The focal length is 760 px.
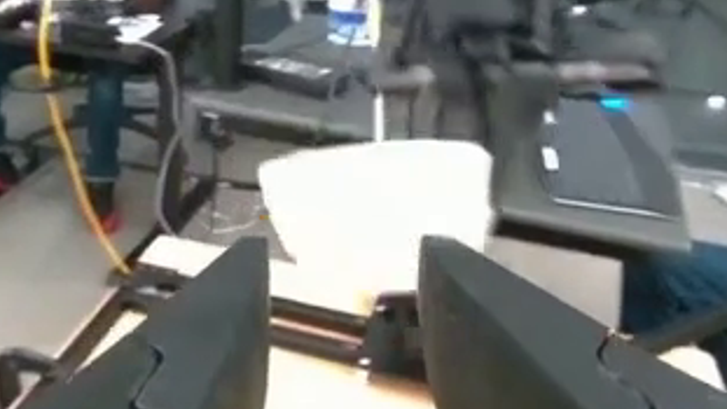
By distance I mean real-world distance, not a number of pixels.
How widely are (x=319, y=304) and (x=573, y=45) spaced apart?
2.027 ft

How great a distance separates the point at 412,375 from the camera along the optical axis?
0.914 meters

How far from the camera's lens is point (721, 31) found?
3.788 metres

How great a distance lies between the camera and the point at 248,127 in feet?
4.044

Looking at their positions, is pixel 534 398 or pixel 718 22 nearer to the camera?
pixel 534 398

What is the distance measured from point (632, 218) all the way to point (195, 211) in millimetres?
2015

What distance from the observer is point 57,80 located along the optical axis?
2319mm

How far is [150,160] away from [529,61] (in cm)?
292.9

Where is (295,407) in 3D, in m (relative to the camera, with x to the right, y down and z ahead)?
(-0.077, 0.221, 0.844)

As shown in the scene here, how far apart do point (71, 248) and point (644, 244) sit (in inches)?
79.73

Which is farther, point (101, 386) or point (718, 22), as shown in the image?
point (718, 22)

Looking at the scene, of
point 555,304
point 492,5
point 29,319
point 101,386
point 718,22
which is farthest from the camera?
point 718,22

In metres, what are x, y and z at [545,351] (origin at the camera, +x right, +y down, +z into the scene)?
(0.017, 0.014, 0.074)

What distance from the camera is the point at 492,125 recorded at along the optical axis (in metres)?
0.457

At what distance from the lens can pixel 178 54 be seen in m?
2.231

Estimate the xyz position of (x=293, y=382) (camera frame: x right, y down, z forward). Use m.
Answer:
(-0.083, 0.202, 0.881)

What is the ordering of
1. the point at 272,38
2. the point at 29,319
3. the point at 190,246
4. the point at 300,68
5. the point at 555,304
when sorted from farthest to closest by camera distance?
1. the point at 29,319
2. the point at 272,38
3. the point at 300,68
4. the point at 190,246
5. the point at 555,304

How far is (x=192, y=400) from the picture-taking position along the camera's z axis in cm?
6.1

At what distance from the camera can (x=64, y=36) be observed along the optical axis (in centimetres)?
208.0

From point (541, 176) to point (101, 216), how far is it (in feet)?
6.211

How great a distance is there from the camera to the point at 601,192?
1224 mm

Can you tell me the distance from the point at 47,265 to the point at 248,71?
151.2 centimetres

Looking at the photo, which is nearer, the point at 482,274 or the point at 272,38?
the point at 482,274
